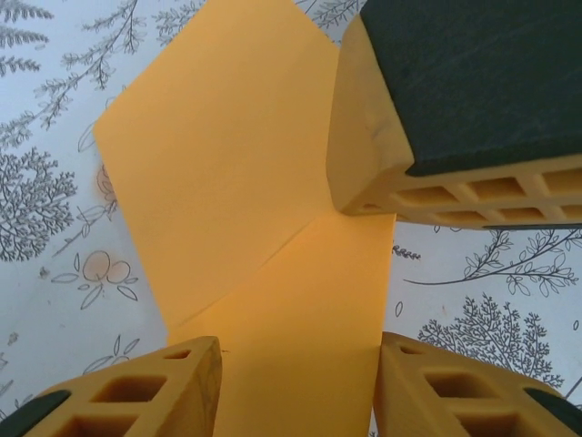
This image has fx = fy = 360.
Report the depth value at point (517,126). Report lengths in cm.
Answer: Around 4.4 centimeters.
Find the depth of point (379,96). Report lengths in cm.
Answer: 6.0 centimeters from the camera.
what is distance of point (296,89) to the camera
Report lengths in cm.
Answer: Around 11.1 centimeters.
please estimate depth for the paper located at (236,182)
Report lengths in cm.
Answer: The paper located at (236,182) sits about 11.6 centimeters away.
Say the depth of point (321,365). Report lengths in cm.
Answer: I'd estimate 9.2 centimeters.
